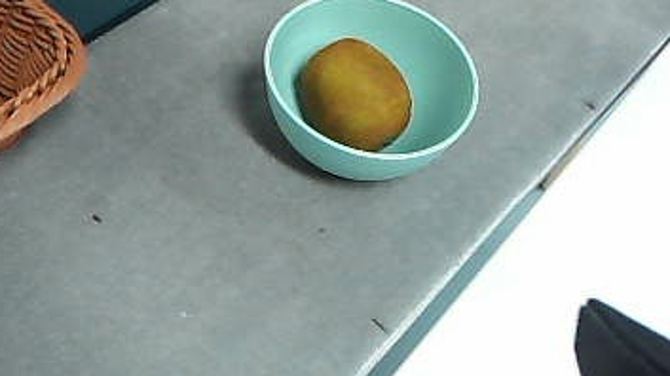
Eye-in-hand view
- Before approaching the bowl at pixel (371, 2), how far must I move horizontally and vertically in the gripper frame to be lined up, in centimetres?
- Right: 6.5 centimetres and down: 4.4 centimetres.
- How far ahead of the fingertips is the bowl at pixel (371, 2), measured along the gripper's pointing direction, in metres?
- 0.402 metres.
